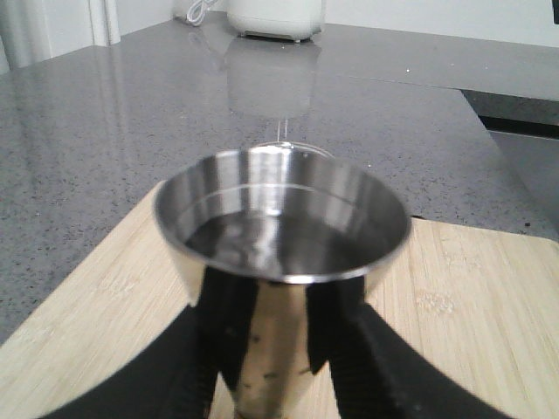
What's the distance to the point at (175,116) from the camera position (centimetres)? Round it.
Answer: Roughly 48 centimetres.
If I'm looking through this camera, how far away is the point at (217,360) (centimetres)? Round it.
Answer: 10 centimetres, roughly.
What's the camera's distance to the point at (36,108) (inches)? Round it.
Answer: Approximately 18 inches.
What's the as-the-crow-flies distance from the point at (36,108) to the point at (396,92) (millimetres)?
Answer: Around 473 millimetres, point to point.
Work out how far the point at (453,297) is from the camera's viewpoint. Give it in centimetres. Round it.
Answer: About 23 centimetres from the camera.
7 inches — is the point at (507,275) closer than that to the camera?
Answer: no
